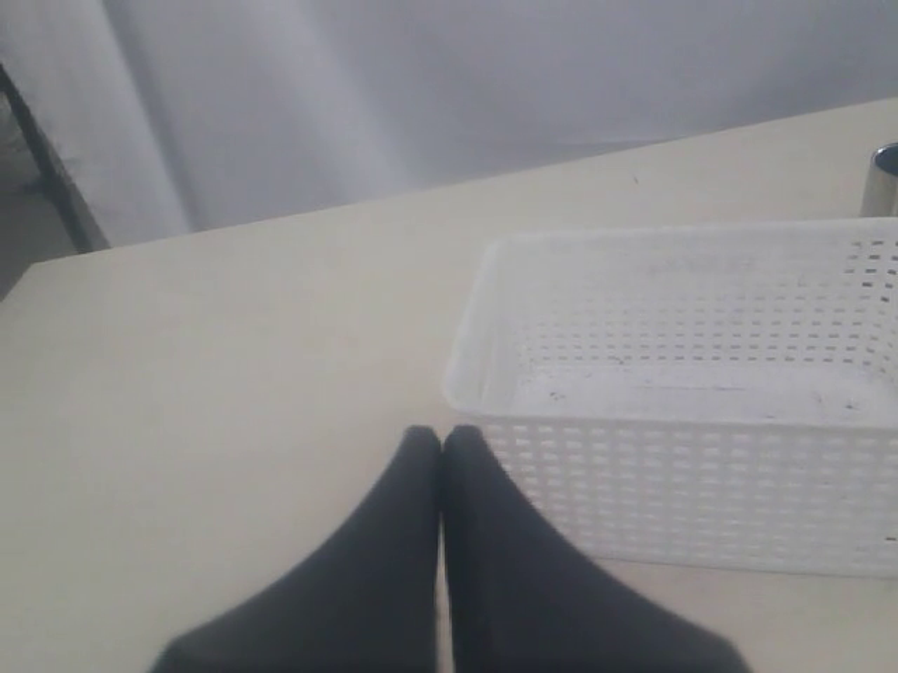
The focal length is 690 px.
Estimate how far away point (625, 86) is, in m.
0.917
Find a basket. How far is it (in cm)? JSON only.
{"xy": [684, 389], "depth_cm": 39.0}
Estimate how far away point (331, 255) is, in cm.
61.4
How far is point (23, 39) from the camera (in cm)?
81.4
